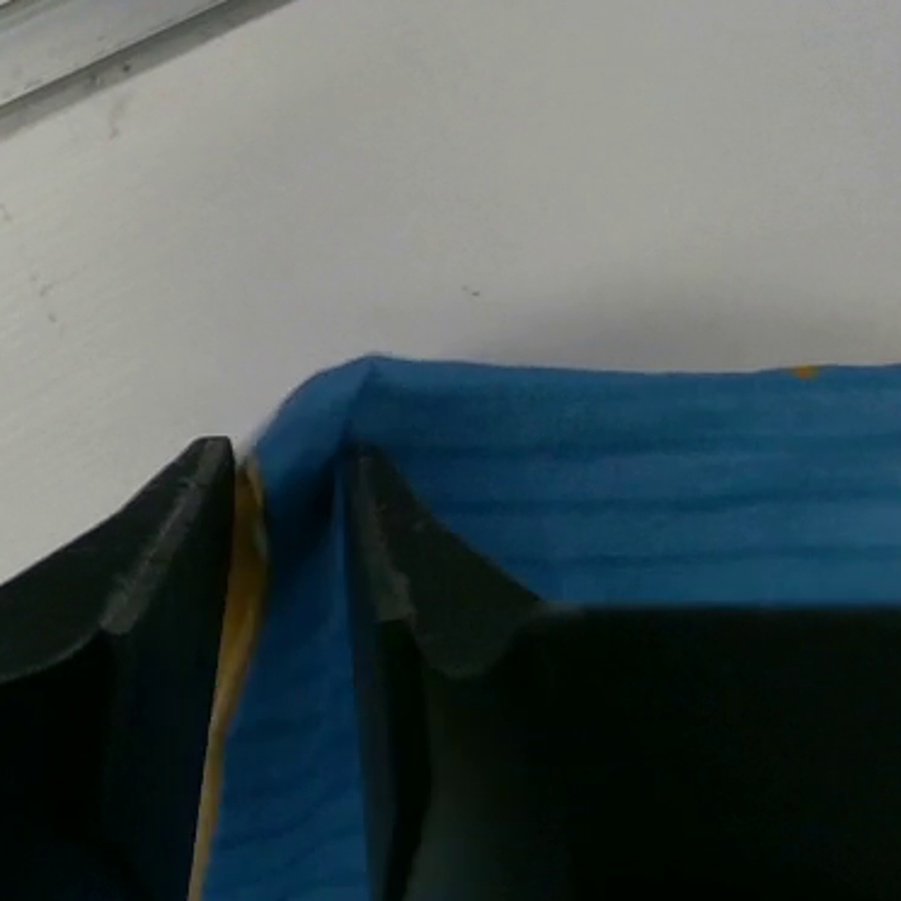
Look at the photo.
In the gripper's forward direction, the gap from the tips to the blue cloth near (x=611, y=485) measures 0.6 inches.
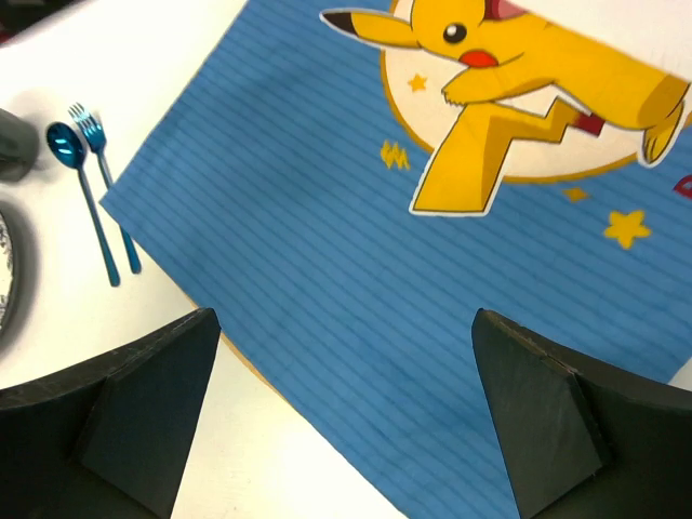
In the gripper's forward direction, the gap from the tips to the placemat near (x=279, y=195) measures 8.4 inches.
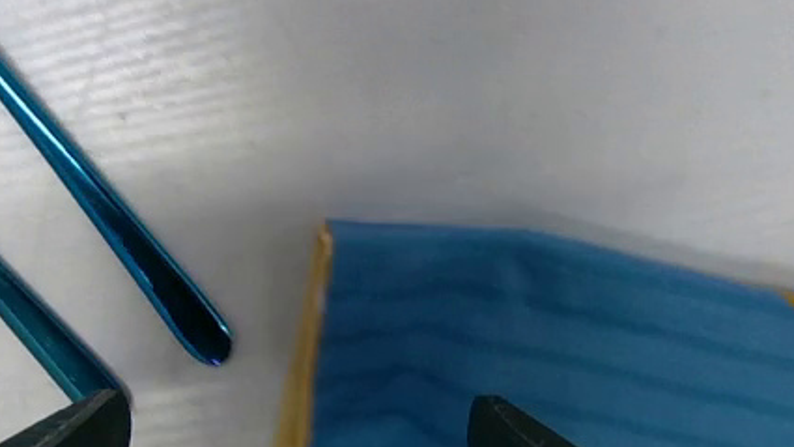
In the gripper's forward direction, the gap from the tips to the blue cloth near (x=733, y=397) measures 0.7 inches.
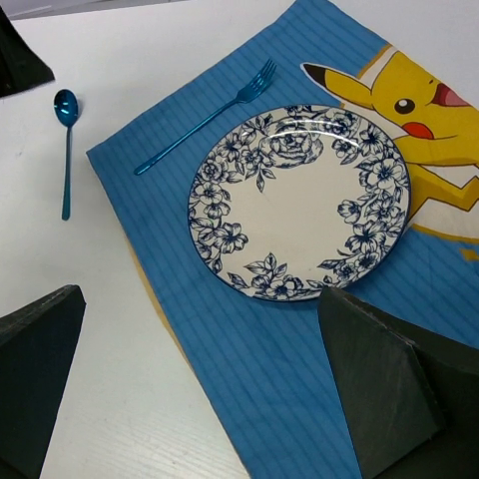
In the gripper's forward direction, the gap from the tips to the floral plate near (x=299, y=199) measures 8.3 inches.
